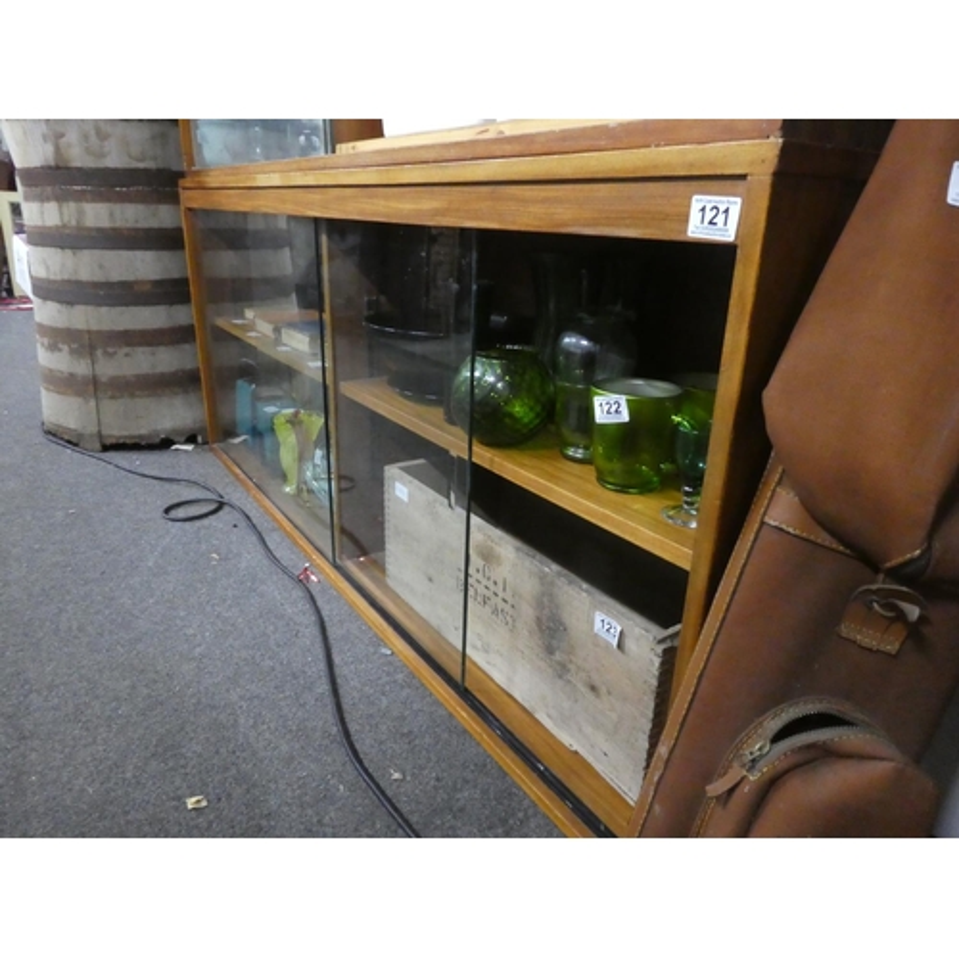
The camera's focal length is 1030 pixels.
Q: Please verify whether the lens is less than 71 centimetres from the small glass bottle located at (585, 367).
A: no
